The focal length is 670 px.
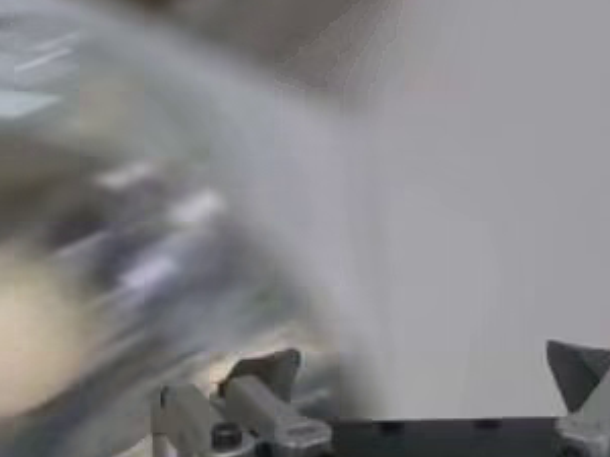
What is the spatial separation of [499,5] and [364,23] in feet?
0.825

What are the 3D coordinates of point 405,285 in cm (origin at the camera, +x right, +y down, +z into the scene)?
(11.0, 6.1, 71.9)

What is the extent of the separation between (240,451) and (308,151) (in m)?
0.629

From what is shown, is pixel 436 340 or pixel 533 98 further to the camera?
pixel 436 340

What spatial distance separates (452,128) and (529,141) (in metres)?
0.117

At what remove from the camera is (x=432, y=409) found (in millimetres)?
636

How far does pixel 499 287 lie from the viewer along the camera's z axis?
0.617 meters

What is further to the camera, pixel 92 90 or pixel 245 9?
pixel 245 9

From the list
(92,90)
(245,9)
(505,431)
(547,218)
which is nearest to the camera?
(505,431)

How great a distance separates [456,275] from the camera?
0.678 meters

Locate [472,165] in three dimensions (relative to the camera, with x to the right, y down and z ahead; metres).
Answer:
(0.173, -0.065, 0.672)

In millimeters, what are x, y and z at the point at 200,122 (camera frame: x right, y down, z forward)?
(-103, -108, 707)

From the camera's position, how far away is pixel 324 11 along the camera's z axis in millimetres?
875

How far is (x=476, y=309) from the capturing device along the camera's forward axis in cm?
64.8

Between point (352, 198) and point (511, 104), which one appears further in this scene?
point (352, 198)

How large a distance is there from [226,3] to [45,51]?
0.260 metres

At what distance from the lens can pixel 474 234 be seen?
0.648 meters

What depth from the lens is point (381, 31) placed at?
90.6 centimetres

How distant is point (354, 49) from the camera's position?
915mm

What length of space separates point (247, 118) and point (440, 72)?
8.82 inches

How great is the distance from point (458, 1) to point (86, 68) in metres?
0.408

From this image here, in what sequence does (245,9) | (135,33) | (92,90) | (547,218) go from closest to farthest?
(547,218), (92,90), (135,33), (245,9)

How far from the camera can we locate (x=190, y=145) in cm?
67.9
